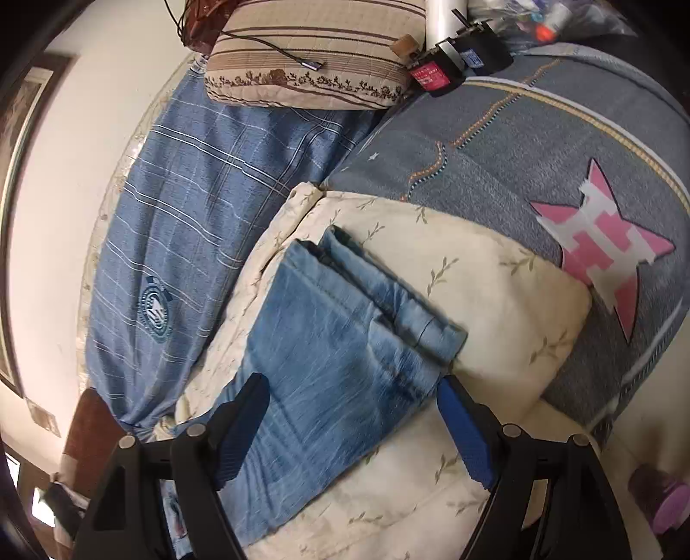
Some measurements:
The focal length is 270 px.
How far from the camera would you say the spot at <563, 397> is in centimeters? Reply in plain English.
From the look of it, the spot at <563, 397> is 8.5 centimeters from the camera.

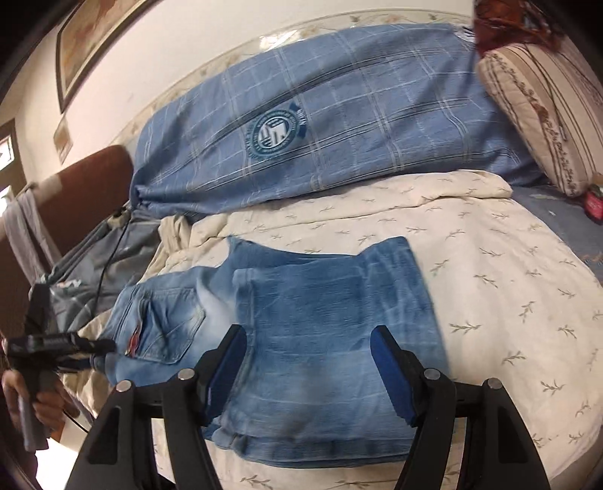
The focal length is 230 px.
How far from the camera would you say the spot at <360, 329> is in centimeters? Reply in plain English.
From the look of it, the spot at <360, 329> is 17.7 centimeters from the camera.

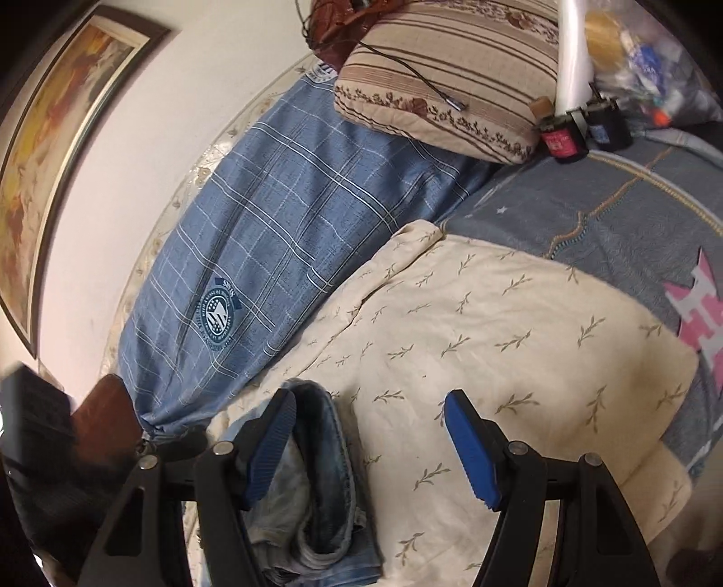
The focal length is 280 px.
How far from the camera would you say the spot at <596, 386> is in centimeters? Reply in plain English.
From the look of it, the spot at <596, 386> is 11.4 centimeters from the camera.

